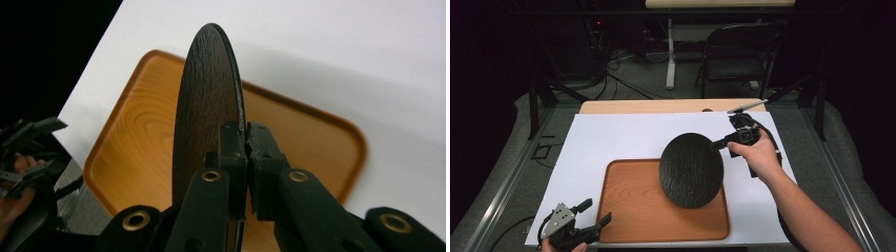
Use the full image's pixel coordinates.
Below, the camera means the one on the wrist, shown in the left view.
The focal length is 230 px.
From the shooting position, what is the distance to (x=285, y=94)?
28.0 cm

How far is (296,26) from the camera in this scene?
296mm

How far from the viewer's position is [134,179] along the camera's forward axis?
35.8 cm

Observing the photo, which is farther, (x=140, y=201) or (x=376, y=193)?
(x=140, y=201)

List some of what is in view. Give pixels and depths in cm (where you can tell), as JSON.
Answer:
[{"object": "plate", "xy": [207, 105]}, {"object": "tray", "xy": [131, 152], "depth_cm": 37.7}]

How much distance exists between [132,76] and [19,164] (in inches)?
8.70

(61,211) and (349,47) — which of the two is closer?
(349,47)

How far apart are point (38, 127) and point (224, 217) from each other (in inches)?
16.09

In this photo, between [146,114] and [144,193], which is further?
[146,114]

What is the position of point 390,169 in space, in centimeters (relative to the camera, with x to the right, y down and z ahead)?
(15.7, 4.1, 21.2)

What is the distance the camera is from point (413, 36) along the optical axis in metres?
0.23

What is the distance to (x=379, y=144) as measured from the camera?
22.1 cm

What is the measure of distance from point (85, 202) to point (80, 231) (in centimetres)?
16.6

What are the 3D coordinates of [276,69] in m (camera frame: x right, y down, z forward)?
(0.070, -0.072, 0.293)

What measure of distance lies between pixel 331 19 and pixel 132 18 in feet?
1.31

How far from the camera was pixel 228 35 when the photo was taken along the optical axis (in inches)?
13.69

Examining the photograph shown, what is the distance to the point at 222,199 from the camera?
6.1 centimetres

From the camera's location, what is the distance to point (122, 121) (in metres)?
0.41
